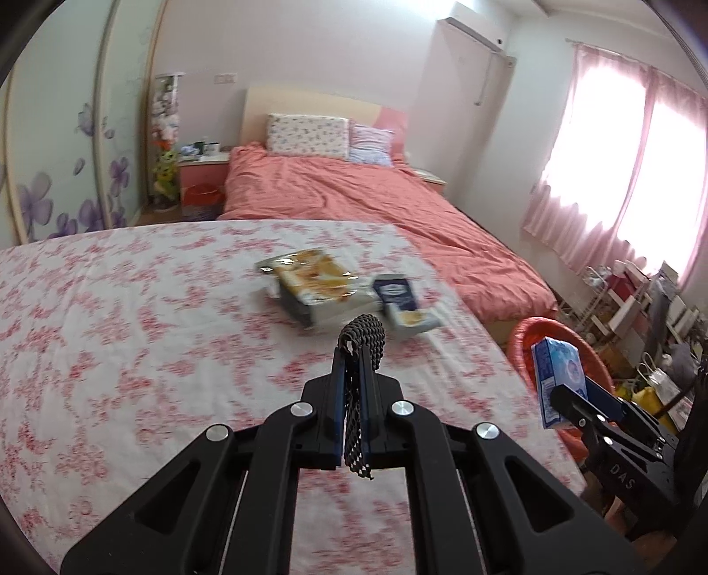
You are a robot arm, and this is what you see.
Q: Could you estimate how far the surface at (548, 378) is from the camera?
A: 16.1 centimeters.
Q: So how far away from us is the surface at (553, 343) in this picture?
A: 17.4 centimeters.
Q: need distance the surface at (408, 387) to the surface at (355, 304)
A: 10.4 centimeters.
